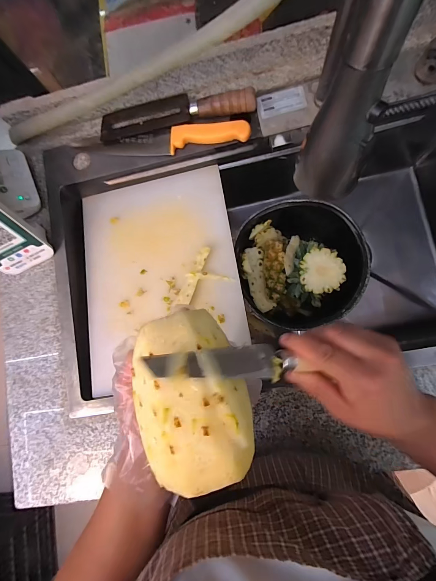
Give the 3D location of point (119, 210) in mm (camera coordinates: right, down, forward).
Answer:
(-187, -152, 544)

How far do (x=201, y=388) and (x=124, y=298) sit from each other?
1.072 ft

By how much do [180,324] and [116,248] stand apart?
34.1cm

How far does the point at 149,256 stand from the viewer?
1.671 feet

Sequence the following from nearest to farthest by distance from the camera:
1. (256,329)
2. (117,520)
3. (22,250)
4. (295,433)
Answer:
(117,520) → (295,433) → (22,250) → (256,329)

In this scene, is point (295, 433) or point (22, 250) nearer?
point (295, 433)

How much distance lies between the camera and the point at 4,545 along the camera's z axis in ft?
3.503

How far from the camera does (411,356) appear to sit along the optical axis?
0.406m

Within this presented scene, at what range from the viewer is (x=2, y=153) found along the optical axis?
1.577 ft

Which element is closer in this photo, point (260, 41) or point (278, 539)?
point (278, 539)

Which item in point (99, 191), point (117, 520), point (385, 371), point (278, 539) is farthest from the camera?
point (99, 191)

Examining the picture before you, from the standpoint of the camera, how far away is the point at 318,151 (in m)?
0.216

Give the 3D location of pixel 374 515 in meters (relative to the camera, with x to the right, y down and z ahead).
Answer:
(0.107, 0.154, 0.196)

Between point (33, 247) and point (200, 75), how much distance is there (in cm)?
38.7

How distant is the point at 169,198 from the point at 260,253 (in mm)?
208

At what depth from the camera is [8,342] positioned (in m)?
0.492

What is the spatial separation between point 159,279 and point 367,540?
1.344 feet

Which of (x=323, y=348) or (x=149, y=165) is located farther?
(x=149, y=165)

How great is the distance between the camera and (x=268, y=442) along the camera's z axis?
1.374 ft

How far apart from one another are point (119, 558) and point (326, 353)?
25.7 cm

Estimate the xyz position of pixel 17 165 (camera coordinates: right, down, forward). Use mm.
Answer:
(-340, -212, 488)

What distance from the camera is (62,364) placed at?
478 millimetres

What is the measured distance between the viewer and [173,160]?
493mm
